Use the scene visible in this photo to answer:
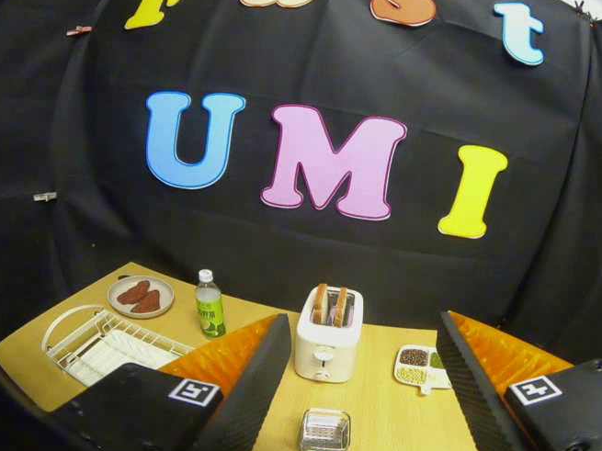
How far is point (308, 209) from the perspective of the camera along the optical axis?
81.7 centimetres

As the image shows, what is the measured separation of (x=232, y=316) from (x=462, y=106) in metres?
0.90

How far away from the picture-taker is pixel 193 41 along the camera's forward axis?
705mm

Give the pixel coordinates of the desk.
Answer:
(399, 445)

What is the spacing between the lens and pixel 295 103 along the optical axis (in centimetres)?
73.0

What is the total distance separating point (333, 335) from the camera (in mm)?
516

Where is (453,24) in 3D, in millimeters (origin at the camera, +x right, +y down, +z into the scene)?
(390, -647, 576)

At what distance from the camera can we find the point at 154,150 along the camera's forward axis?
830 millimetres

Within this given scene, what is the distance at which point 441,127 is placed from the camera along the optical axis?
2.263ft

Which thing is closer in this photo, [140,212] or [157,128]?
[157,128]

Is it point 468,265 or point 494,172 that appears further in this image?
point 468,265

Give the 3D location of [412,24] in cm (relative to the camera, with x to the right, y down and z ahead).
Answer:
(26.9, -63.1, 60.4)

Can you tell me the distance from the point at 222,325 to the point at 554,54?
1304 mm

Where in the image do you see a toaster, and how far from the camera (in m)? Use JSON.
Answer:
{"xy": [328, 335], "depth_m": 0.517}

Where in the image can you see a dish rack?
(105, 343)

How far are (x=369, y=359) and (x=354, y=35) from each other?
94.1cm

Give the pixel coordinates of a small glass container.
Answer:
(324, 433)

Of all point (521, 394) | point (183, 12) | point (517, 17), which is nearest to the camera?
point (521, 394)

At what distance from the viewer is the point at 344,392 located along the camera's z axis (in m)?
0.53

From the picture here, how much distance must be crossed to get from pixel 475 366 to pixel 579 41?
1.21 metres

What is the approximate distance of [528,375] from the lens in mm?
66
